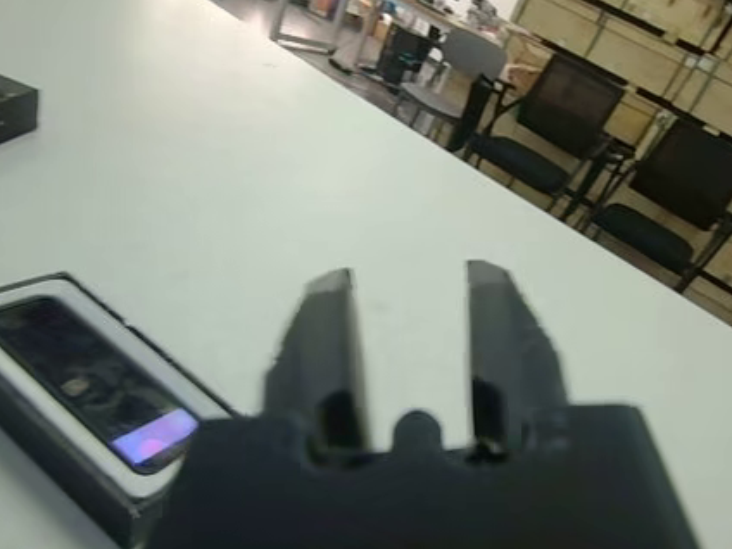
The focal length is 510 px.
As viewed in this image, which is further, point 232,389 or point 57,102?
point 57,102

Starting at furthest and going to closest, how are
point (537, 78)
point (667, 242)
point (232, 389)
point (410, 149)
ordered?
point (537, 78), point (667, 242), point (410, 149), point (232, 389)

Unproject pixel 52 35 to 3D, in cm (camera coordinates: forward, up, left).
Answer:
(50.7, 21.5, 28.1)

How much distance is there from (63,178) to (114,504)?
8.97 inches

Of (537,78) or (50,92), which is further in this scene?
(537,78)

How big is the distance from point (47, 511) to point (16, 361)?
5.0 cm

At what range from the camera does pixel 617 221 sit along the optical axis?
2.083 meters

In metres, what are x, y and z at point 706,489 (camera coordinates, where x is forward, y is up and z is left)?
(0.281, -0.130, -0.205)

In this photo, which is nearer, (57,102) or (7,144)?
(7,144)

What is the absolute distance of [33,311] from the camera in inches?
8.01

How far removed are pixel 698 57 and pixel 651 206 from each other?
0.701 metres

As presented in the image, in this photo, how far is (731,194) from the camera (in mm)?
2064

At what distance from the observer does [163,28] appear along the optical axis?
0.652m

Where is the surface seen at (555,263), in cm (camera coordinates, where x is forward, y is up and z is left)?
(49.4, 1.2, -18.8)

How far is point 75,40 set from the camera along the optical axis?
517 mm

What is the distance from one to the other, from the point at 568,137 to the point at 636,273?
6.291 ft

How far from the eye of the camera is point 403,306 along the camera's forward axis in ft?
1.098

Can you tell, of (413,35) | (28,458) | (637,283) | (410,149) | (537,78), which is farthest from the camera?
(413,35)

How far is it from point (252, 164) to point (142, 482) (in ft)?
1.012

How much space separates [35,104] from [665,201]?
8.088 ft

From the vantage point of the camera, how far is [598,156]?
208.4 cm

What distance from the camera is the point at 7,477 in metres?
0.173

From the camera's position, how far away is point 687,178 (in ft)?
7.075
